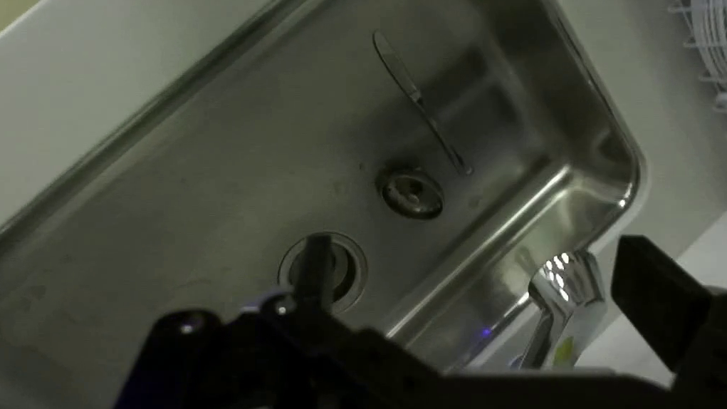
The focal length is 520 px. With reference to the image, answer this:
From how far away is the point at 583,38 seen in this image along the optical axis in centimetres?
54.6

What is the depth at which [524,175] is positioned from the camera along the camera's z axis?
75.1 cm

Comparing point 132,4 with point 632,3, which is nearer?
point 132,4

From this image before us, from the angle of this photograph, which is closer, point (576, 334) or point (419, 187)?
point (576, 334)

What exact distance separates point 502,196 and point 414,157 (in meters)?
0.152

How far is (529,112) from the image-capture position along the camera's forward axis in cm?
71.5

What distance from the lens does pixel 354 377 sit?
0.285 feet

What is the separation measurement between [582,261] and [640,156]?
274 millimetres

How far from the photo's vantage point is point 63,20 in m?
0.407

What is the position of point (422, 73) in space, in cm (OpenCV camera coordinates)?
(7.5, -16.6, 66.1)

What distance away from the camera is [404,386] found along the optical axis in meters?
0.085

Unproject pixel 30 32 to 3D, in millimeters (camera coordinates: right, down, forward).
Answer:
(-253, -131, 402)

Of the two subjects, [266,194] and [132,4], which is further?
[266,194]

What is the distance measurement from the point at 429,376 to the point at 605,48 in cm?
56.7

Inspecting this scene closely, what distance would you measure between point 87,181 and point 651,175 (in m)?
0.615

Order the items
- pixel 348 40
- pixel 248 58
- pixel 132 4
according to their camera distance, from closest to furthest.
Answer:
pixel 132 4, pixel 248 58, pixel 348 40

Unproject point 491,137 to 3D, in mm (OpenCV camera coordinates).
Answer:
(178, -93, 720)

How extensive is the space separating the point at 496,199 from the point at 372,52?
0.916 feet

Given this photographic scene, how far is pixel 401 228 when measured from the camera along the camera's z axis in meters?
0.716

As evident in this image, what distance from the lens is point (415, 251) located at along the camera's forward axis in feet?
2.398

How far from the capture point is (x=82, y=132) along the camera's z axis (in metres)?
0.431

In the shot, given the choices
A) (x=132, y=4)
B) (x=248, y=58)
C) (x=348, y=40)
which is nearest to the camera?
(x=132, y=4)

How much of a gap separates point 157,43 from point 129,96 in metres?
0.049
